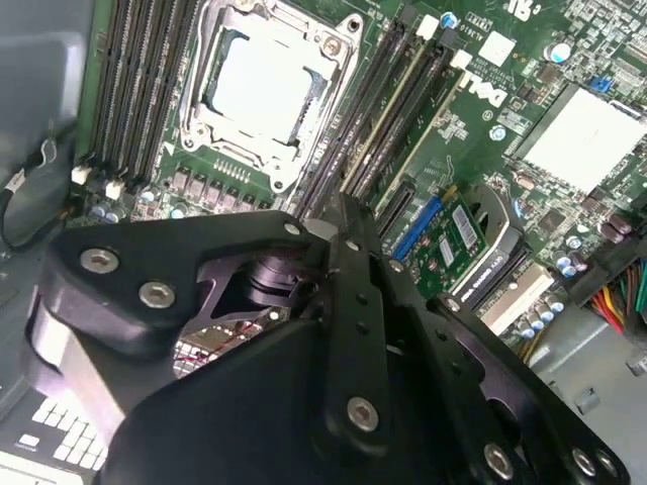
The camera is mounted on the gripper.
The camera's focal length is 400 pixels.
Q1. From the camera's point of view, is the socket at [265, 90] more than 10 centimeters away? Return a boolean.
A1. True

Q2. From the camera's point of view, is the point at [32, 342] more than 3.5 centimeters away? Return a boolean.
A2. True

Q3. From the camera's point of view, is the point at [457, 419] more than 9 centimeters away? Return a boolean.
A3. False

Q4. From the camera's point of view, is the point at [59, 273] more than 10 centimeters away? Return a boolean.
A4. False

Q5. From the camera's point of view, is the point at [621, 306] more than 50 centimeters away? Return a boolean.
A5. False

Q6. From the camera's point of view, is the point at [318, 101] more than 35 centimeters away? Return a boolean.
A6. False

